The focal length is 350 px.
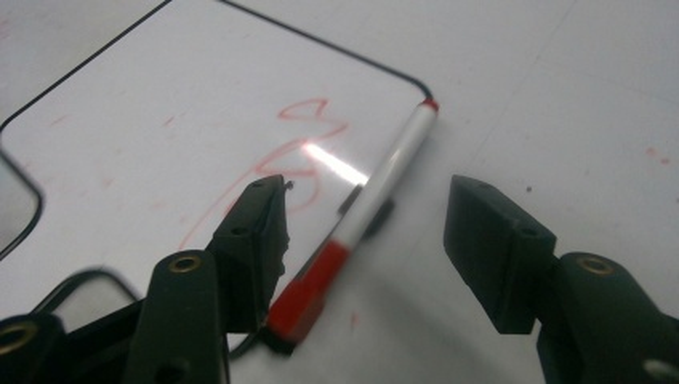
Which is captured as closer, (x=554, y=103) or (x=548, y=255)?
(x=548, y=255)

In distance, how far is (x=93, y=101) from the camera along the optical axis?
202mm

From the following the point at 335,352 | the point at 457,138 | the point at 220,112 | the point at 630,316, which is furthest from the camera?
the point at 220,112

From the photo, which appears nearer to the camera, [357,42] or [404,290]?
[404,290]

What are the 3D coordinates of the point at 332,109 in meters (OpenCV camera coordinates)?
(-0.003, -0.042, 0.177)

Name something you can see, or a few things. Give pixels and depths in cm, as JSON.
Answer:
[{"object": "red cap", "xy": [311, 290], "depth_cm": 12.8}]

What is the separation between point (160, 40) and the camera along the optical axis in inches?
8.73

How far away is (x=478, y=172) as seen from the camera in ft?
0.51

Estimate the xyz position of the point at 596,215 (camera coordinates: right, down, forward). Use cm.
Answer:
(10.4, 0.9, 13.9)

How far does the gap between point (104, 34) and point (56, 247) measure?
159 mm

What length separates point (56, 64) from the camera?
0.751 ft

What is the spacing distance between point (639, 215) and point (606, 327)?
4.52 inches

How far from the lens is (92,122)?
0.20 meters

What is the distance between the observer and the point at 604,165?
148 mm

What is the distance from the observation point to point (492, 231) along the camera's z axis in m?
0.08

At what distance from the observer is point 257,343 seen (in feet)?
0.43

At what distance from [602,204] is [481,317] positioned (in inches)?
2.77

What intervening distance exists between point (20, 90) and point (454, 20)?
273mm
